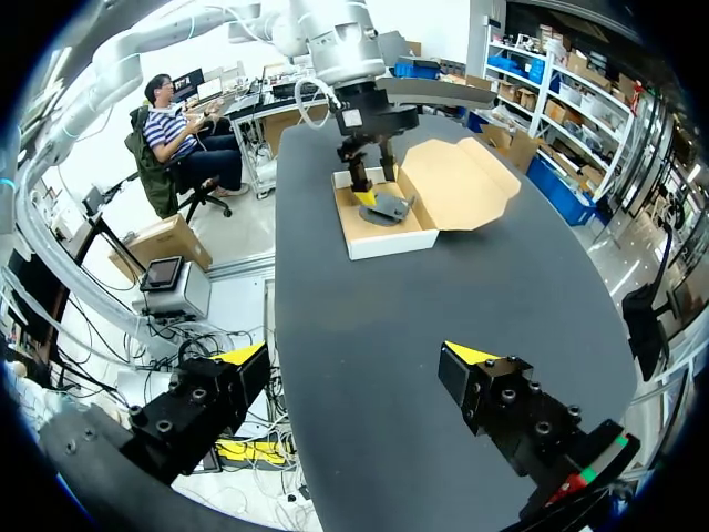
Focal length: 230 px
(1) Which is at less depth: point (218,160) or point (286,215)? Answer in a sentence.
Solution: Point (286,215) is closer.
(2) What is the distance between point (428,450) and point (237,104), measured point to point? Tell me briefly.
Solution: Roughly 73.6 inches in a straight line.
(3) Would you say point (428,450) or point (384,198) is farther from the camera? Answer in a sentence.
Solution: Point (384,198), it's more distant.
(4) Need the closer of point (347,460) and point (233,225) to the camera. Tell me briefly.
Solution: Point (347,460), by the look of it.
